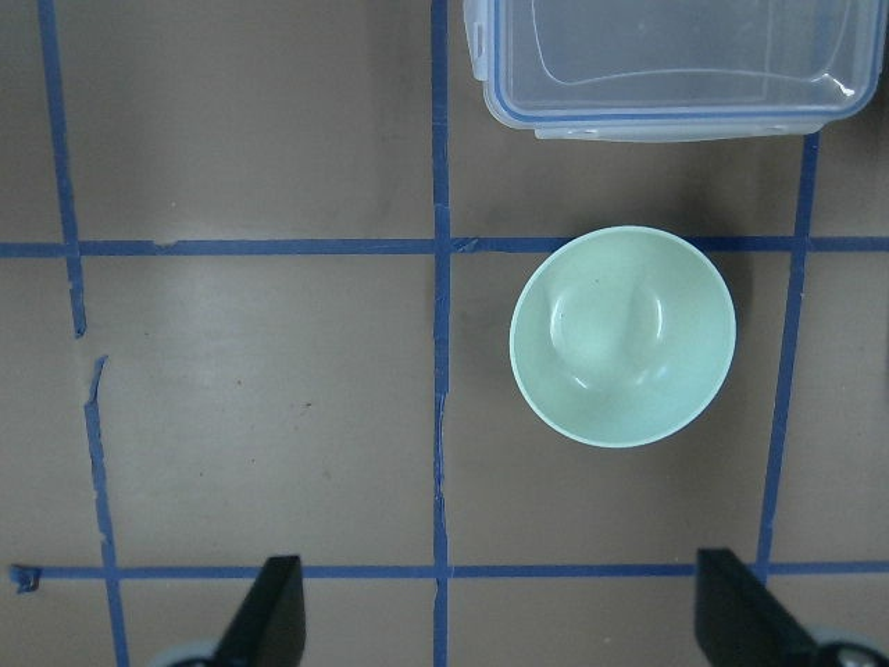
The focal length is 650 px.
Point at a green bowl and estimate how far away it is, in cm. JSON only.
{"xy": [621, 332], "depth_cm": 43.2}
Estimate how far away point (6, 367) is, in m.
0.442
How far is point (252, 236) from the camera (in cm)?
42.3
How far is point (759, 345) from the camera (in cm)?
44.1
